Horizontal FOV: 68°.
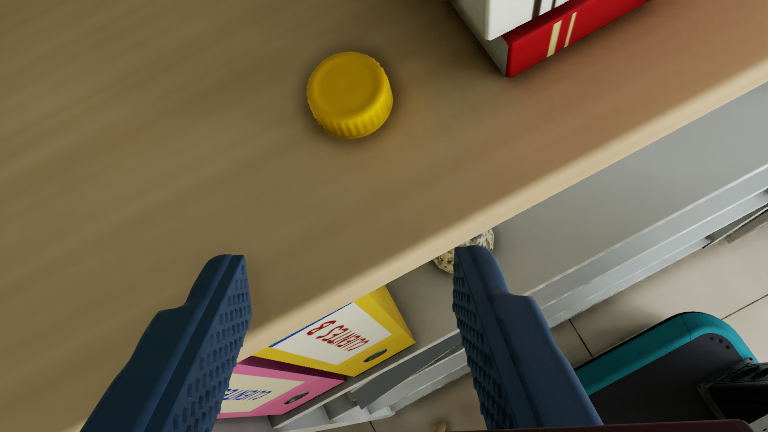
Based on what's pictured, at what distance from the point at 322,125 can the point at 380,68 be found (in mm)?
30

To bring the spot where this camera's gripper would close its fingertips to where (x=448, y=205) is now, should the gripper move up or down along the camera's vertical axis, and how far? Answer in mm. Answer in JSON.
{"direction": "up", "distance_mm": 22}

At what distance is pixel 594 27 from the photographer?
212mm

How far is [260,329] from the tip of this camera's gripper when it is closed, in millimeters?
55

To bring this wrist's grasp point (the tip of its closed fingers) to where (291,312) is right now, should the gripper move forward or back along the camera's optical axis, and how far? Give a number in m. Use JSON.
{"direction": "forward", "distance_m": 0.037}

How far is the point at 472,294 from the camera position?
134mm

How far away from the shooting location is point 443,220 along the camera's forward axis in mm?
202

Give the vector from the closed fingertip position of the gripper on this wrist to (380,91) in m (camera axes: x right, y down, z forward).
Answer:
(0.008, -0.064, 0.044)

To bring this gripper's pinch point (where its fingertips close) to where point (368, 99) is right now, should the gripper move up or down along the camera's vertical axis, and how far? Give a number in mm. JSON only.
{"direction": "up", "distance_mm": 61}

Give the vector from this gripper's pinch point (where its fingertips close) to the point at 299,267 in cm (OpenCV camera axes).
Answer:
(-2.1, 0.0, 4.2)

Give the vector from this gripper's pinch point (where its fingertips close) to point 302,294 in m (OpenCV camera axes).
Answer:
(-0.020, 0.009, 0.038)

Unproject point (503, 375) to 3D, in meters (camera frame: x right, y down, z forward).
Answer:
(0.022, 0.030, 0.105)

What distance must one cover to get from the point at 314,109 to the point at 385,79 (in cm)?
2.8

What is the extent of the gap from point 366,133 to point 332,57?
0.03m

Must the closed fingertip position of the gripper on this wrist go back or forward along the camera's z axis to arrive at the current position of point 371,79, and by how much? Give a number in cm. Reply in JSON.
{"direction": "forward", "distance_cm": 4.7}

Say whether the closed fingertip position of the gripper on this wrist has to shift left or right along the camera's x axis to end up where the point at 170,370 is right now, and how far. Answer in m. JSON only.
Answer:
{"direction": "left", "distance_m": 0.031}

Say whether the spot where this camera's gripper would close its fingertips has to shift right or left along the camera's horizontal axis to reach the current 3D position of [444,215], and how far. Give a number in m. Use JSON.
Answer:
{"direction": "right", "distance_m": 0.031}

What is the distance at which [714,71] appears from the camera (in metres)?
0.20

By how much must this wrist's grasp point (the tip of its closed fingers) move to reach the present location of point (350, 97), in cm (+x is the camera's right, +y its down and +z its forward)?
(-0.3, -6.2, 4.5)

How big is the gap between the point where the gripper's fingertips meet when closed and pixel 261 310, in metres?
0.05
